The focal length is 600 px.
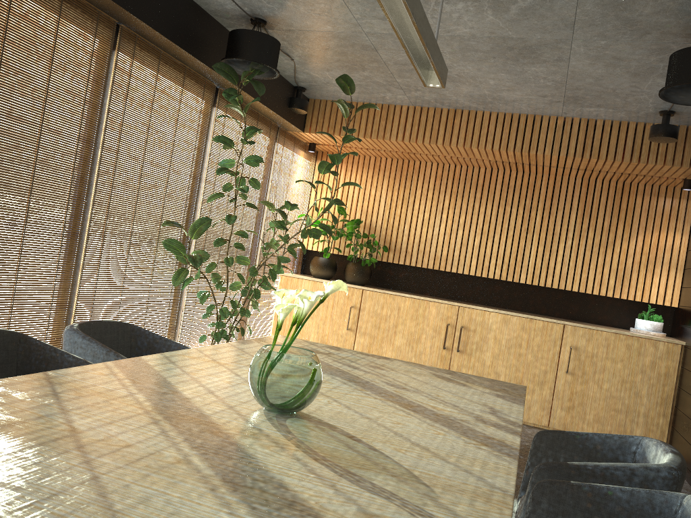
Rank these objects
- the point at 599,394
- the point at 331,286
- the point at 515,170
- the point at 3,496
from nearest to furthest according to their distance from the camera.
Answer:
the point at 3,496
the point at 331,286
the point at 599,394
the point at 515,170

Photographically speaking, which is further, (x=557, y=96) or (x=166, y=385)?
(x=557, y=96)

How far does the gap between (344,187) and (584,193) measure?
3.17 metres

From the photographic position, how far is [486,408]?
3.03 m

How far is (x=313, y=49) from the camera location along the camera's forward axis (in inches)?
224

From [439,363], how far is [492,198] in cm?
226

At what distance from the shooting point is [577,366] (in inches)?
270

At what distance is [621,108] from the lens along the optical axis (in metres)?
5.95

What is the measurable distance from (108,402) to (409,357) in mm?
5634

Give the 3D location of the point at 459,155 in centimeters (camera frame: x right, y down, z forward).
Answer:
(140, -127, 734)

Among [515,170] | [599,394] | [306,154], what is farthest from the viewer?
[306,154]

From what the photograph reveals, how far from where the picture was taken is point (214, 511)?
1385 mm

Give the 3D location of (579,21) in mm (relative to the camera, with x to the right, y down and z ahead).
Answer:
(1660, -1684, 4249)

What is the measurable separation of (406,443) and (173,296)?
13.3ft

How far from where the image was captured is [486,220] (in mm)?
7849

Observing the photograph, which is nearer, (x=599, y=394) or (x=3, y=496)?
(x=3, y=496)

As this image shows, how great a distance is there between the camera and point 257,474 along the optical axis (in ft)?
5.43

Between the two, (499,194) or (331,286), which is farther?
(499,194)

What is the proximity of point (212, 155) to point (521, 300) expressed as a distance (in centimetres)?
437

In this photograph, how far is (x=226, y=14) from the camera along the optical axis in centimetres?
516

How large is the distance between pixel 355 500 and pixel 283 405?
0.72 meters

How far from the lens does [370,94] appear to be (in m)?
6.88

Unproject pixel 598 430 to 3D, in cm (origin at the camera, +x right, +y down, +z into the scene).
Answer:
(286, 194, 675)
